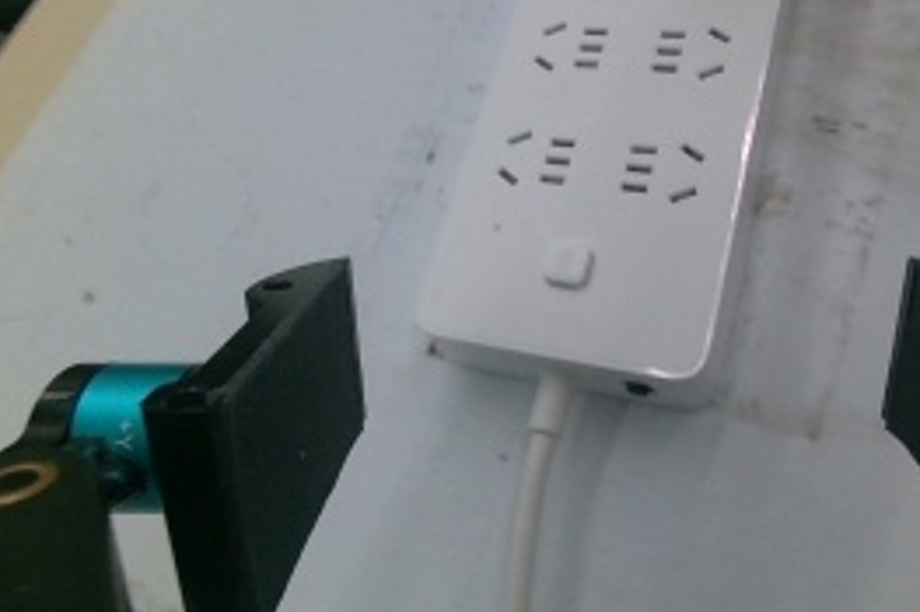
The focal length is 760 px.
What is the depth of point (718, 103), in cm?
22.1
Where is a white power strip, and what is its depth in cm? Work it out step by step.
Location: (627, 124)
Edges: (478, 119), (750, 169)
Apparent span = sqrt((750 - 478)^2 + (169 - 119)^2) = 277 px
Physical span ≈ 8.7 cm
Distance from the camera = focal length * physical span / apparent span = 760 * 8.7 / 277 = 23.9 cm
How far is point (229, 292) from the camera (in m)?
0.277
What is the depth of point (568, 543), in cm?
20.7
